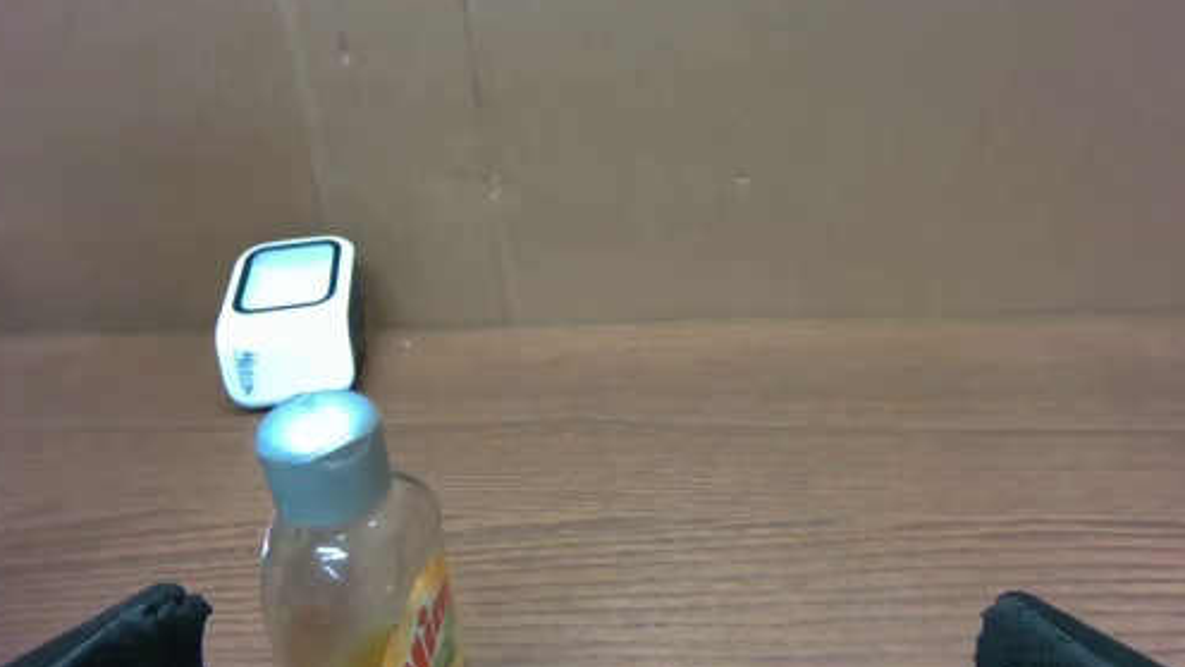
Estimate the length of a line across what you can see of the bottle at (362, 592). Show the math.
Physical span ≈ 4.9 cm
Edge pixels: (263, 616), (447, 573)
Span in the image = √((447 − 263)² + (616 − 573)²) = 189 px
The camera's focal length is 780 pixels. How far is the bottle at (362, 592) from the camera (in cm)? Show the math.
Distance = focal length × physical span ÷ span in the image = 780 × 4.9 ÷ 189 = 20.2 cm
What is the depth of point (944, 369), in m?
0.534
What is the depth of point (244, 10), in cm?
57.7
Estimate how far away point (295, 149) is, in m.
0.620
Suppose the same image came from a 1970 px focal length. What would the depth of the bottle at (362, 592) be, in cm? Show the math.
Distance = focal length × physical span ÷ span in the image = 1970 × 4.9 ÷ 189 = 51.1 cm
